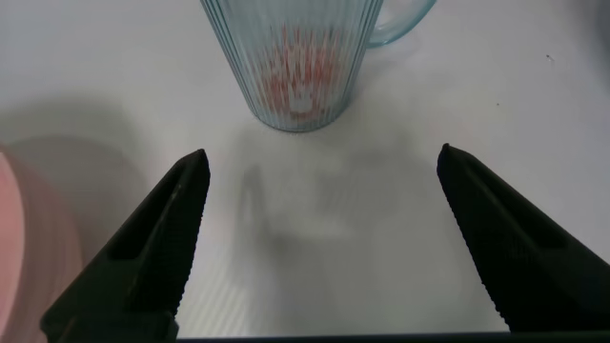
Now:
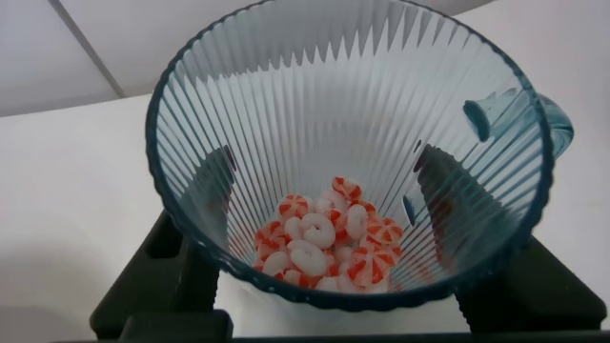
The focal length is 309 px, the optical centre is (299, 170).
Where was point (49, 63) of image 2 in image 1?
out of view
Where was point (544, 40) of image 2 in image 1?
out of view
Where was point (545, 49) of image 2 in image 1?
out of view
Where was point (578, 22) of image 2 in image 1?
out of view
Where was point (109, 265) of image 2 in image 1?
[125, 105]
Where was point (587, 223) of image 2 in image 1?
[515, 69]
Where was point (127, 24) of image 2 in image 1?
out of view
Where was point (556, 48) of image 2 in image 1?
out of view
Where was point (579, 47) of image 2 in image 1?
out of view
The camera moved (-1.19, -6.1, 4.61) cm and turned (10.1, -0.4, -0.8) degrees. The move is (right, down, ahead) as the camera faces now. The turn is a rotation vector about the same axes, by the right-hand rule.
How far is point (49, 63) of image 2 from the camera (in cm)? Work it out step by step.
Match in image 1: out of view, so can't triangulate
Depth ≈ 22.3 cm
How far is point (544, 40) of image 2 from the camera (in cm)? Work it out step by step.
Match in image 1: out of view, so can't triangulate
Depth ≈ 25.8 cm
